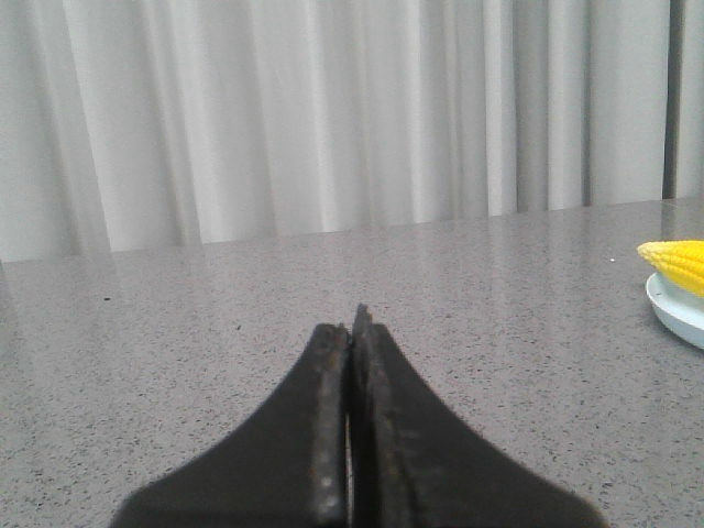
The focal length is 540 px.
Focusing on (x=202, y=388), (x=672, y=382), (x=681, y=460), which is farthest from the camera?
(x=202, y=388)

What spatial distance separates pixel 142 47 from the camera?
71.9 cm

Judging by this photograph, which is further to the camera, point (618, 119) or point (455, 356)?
point (618, 119)

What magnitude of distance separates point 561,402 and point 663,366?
0.078 meters

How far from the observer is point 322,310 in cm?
47.7

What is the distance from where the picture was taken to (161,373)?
15.45 inches

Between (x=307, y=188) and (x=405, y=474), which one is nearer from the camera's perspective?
(x=405, y=474)

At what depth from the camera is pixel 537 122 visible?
0.768 meters

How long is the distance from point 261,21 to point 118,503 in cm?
60.4

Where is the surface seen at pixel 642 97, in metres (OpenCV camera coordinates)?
(0.400, -0.196, 0.750)

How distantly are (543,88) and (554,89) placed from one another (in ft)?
0.048

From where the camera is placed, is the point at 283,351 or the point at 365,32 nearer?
the point at 283,351

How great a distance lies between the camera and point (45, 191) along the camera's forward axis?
75.2 centimetres

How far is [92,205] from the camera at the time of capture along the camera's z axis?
0.759 metres

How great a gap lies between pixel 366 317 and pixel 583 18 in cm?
75.2

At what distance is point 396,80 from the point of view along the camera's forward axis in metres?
0.733

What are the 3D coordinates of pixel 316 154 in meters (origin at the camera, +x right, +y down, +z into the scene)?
(-0.051, -0.118, 0.749)

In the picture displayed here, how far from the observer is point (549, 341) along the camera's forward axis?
0.382 m

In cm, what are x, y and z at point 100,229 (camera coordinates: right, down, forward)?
(-35.7, -1.4, 76.8)

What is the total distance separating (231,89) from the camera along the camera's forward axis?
724 mm

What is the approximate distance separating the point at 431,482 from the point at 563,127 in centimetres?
77.4

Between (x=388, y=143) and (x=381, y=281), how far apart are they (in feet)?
0.924

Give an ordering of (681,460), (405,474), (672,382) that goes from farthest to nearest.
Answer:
1. (672,382)
2. (681,460)
3. (405,474)
